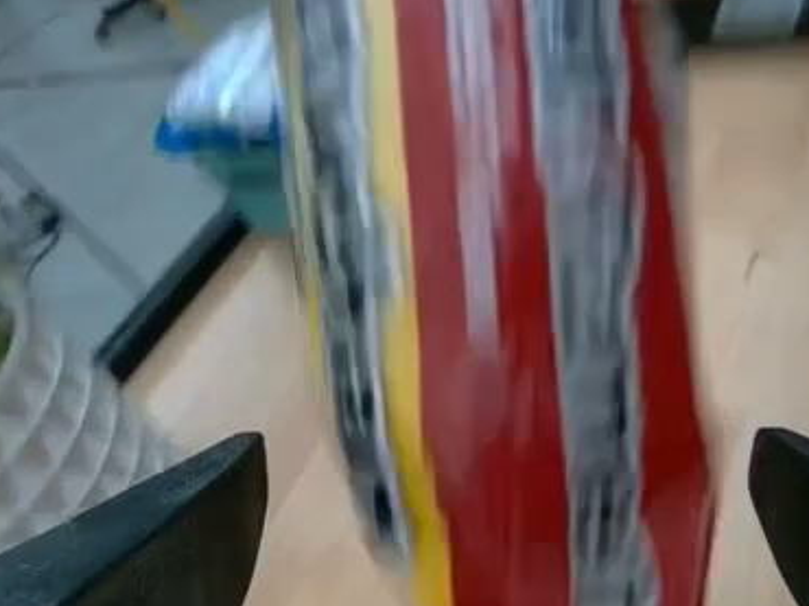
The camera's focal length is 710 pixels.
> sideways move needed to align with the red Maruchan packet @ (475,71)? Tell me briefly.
About 0.8 cm to the left.
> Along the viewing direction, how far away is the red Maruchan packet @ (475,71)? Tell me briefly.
6.3 cm from the camera.
